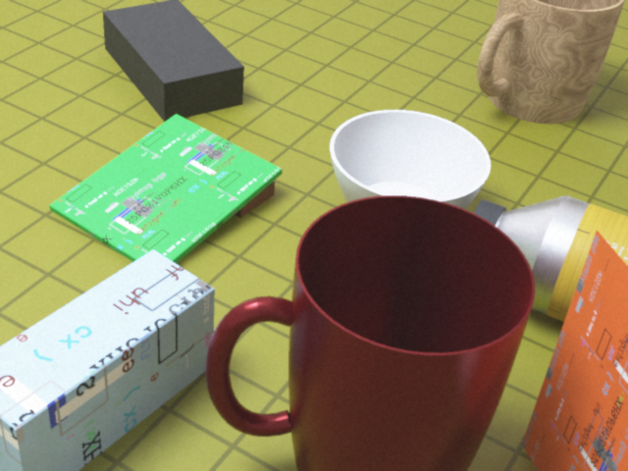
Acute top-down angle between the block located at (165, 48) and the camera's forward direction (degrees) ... 34
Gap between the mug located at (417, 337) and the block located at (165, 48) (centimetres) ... 25
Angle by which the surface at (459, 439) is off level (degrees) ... 87
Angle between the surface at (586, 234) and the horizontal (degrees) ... 24
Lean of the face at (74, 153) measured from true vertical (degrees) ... 90
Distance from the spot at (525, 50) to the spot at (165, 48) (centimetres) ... 25
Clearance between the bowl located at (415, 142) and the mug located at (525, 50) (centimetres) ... 8
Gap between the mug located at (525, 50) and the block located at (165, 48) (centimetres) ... 16
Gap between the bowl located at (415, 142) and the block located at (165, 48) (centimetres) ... 11
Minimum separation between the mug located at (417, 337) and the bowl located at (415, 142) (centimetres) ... 9
